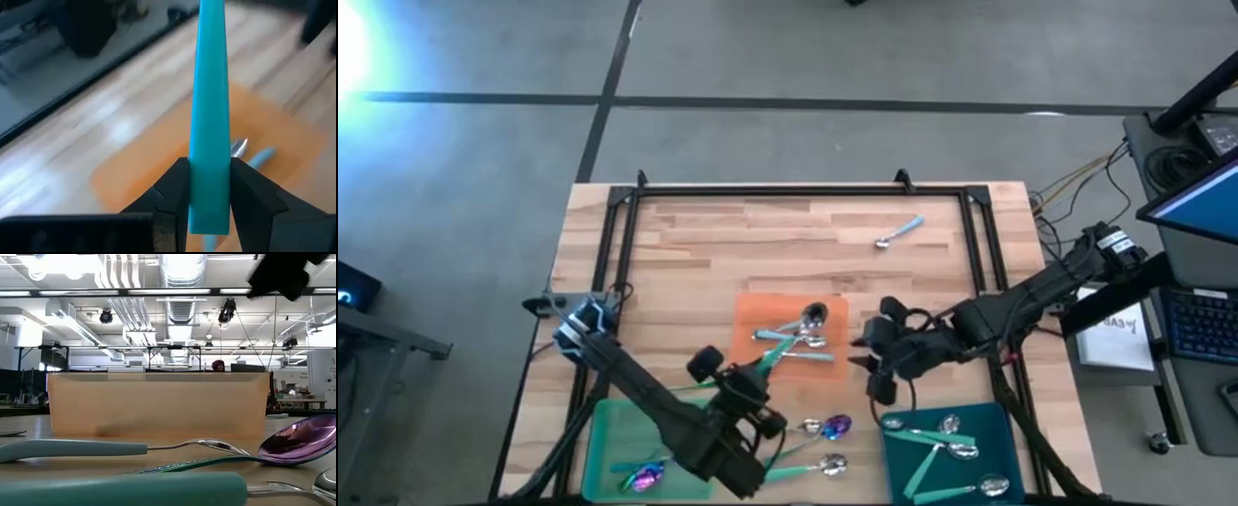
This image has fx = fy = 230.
Of the spot at 17,127 and the teal-handled spoon @ 211,92, nearest the camera position is the teal-handled spoon @ 211,92.
Of the spot at 36,80 and the spot at 269,105, nearest the camera position is the spot at 269,105.
Of the spot at 144,175 and the spot at 32,37, nearest the camera position is the spot at 144,175.
Of the spot at 82,21 and the spot at 176,131, nearest the camera position is the spot at 176,131.
From the spot at 36,80 to the teal-handled spoon @ 211,92 it is 3035 millimetres.
Measured in 3D, the distance from the spot at 17,127 to the spot at 269,105 is 544 millimetres.
